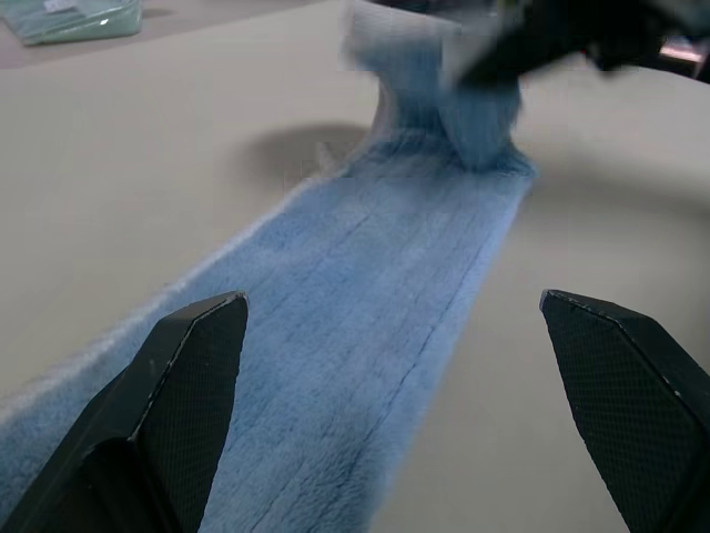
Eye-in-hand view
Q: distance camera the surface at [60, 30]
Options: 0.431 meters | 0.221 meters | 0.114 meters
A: 0.431 meters
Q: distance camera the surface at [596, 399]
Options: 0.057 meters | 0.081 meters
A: 0.081 meters
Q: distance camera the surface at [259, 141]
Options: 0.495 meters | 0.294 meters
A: 0.294 meters
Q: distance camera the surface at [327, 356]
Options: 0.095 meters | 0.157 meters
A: 0.157 meters
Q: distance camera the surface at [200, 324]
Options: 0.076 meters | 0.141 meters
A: 0.076 meters
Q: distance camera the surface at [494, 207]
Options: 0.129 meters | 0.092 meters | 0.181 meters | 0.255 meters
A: 0.255 meters
